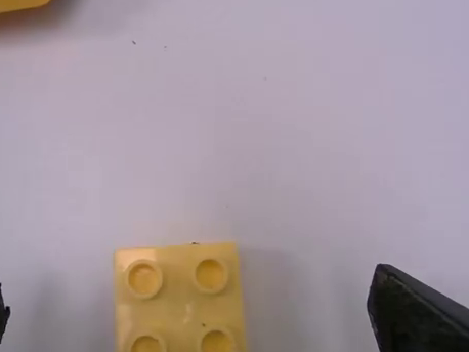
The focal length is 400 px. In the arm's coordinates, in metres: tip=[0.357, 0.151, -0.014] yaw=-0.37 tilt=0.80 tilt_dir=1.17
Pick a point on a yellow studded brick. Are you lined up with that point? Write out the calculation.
Yellow studded brick: at (180, 309)
Going straight down, the gripper lands at: (186, 290)
Gap right in the picture ≈ 0.000 m
Gap up in the picture ≈ -0.004 m
Picture right, in the arm's axes = (cos(yaw), sin(yaw)) = (cos(-0.37), sin(-0.37)) = (0.932, -0.362)
Picture up, in the arm's axes = (-sin(yaw), cos(yaw)) = (0.362, 0.932)
Move = gap right × picture right + gap up × picture up = 0.000 × (0.932, -0.362) + (-0.004) × (0.362, 0.932) = (-0.001, -0.004) m
Goal = tip + move = (0.357, 0.151) + (-0.001, -0.004) = (0.356, 0.147) m
Length of the move = √((-0.001)² + (-0.004)²) = 0.004 m
Lined up (within 0.02 m)? 0.004 < 0.02, so yes
